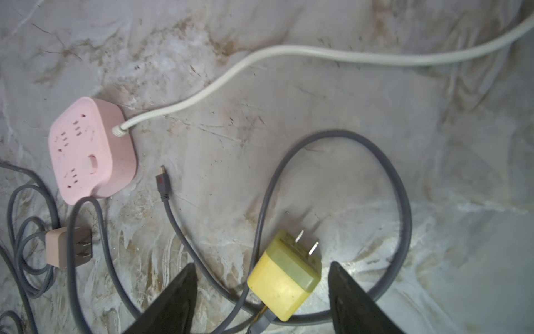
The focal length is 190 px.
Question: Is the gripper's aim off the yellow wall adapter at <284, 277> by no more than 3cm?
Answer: no

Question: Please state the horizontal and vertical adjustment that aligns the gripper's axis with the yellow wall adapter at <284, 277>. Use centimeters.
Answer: It's 1.5cm right and 4.1cm down in the gripper's frame.

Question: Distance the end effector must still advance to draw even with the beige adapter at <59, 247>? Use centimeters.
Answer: 9.3cm forward.

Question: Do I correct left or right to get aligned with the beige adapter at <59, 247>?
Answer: The answer is left.

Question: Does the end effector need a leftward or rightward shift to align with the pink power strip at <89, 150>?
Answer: Going by the photo, left.

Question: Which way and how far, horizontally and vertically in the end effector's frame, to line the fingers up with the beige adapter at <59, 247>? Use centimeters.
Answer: The sideways and vertical offset from the gripper's axis to the beige adapter at <59, 247> is 24.2cm left and 9.0cm down.

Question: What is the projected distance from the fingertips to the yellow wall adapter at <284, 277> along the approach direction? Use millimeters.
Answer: 25mm from the fingertips.

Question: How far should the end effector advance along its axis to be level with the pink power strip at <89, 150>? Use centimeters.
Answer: 11.8cm.

